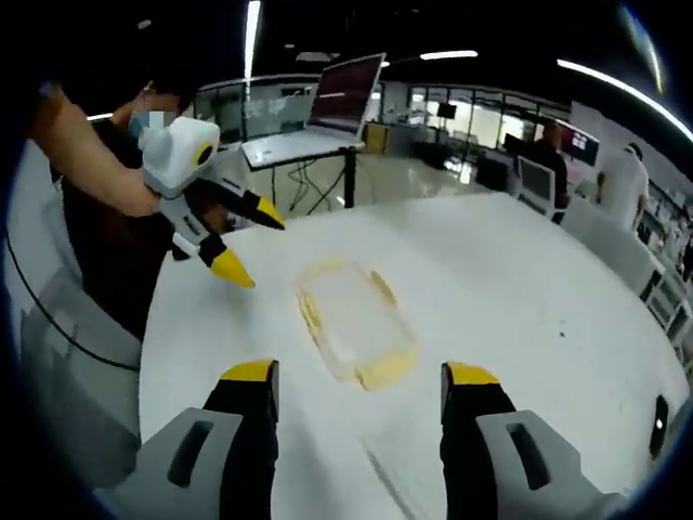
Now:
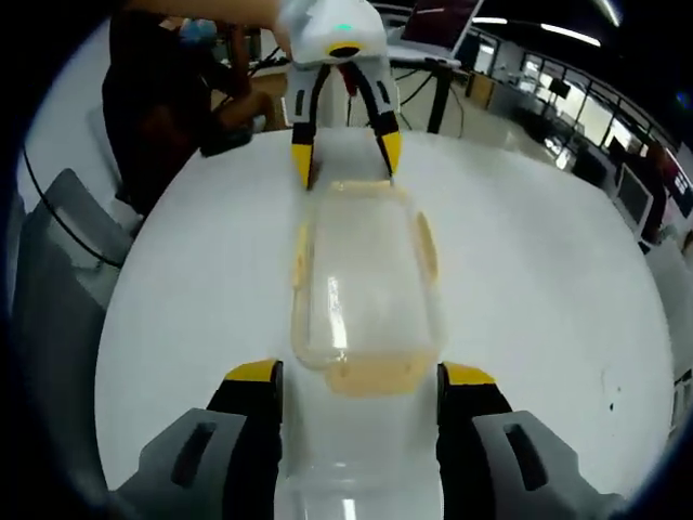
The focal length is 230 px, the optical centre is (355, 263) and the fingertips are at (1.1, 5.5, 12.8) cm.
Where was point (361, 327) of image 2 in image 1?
[365, 347]
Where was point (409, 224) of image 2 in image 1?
[367, 280]
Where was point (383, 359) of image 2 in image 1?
[387, 358]
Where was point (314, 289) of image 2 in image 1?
[327, 335]
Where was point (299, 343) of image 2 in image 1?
[333, 369]
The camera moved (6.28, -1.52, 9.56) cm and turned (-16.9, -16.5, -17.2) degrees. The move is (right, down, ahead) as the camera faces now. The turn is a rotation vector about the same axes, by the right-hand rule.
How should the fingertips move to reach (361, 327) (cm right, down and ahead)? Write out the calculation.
Match in image 1: (365, 347)
Lens distortion: small
With the camera's turn undone = (365, 347) rotated by (16.9, 16.5, 17.2) degrees = (415, 287)
Shift in x = 415 - 361 = 54 px
Pixels from centre = 415 - 355 = 60 px
Depth = (focal length · move right - pixels from centre · move ahead) / shift = (230 · 6.28 - 60 · 9.56) / 54 = (1444.4 - 573.6) / 54 = 870.8 / 54 = 16.1 cm
Right of the camera = (x - centre x) · depth / focal length = (361 - 355) · 16.1 / 230 = 0.4 cm
Down from the camera = (y - centre y) · depth / focal length = (327 - 263) · 16.1 / 230 = 4.5 cm
From the fingertips = (right, down, depth) - fingertips = (0.4, 4.5, 16.1) - (1.1, 5.5, 12.8) = (-0.7, -1.0, 3.3) cm
Would closing now pinch that exact spot? no
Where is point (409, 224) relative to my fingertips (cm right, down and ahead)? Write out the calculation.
Match in image 1: (367, 280)
Lens distortion: too large to triangulate
Depth ≈ 22.0 cm
Right of the camera ≈ 5.3 cm
Down from the camera ≈ -3.8 cm
From the fingertips = (right, down, depth) - fingertips = (5.3, -3.8, 22.0) - (1.1, 5.5, 12.8) = (4.2, -9.3, 9.2) cm
Would closing now pinch that exact spot? no
